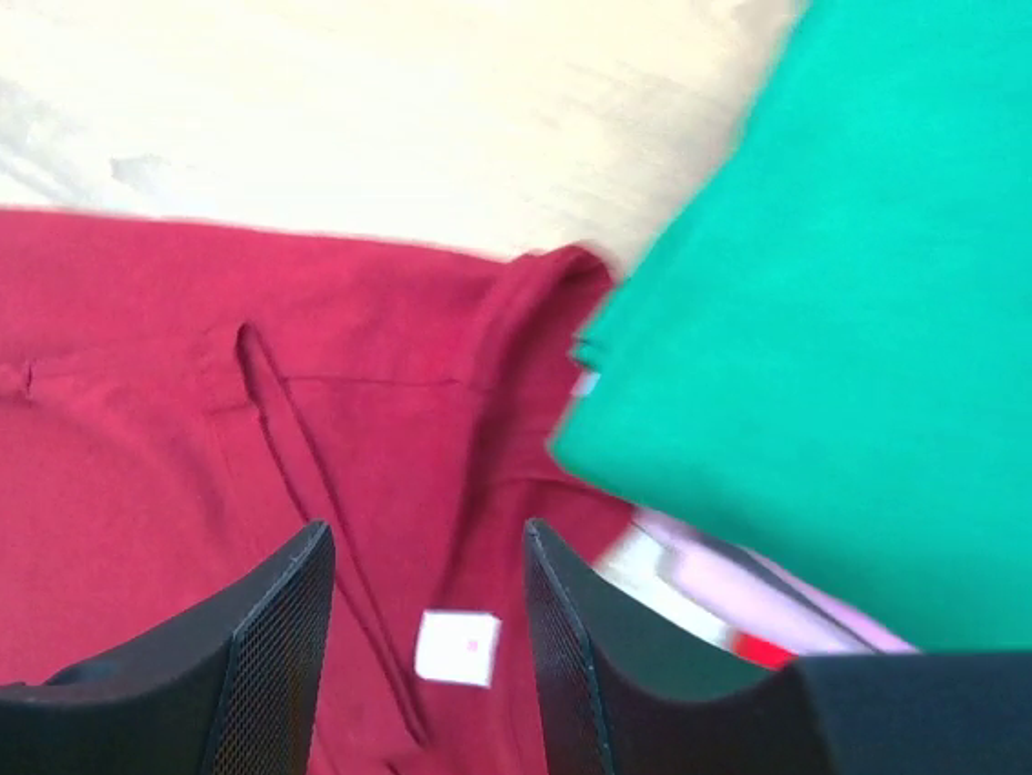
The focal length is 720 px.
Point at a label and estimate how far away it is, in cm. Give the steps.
Position in the image: (458, 650)
Opposite edges: (416, 642), (494, 651)
Span in the image = sqrt((494 - 416)**2 + (651 - 642)**2) = 79 px
True span ~ 3.0 cm
Distance from the camera = focal length * true span / span in the image = 720 * 3.0 / 79 = 27.3 cm
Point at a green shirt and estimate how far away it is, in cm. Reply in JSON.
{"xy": [814, 327], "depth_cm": 18.2}
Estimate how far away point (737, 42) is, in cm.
28.8
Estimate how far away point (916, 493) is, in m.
0.160
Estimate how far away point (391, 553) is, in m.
0.280
